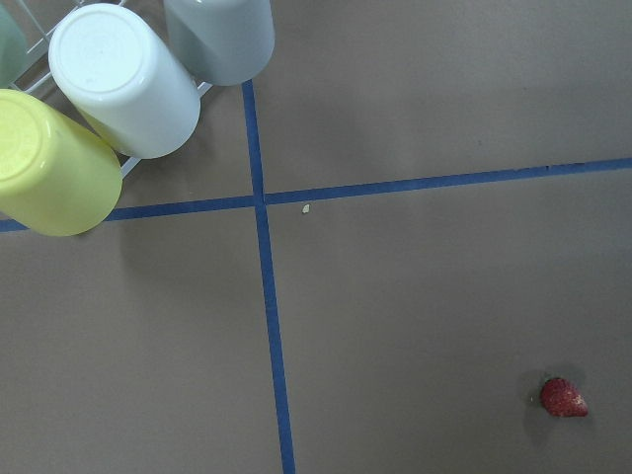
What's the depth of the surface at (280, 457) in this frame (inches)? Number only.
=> 14.5
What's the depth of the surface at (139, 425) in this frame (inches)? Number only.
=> 14.2
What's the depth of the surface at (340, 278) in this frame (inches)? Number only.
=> 15.4
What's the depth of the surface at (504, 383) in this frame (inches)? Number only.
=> 15.3
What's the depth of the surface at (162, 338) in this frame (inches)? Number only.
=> 14.7
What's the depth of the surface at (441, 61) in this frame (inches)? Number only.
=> 16.8
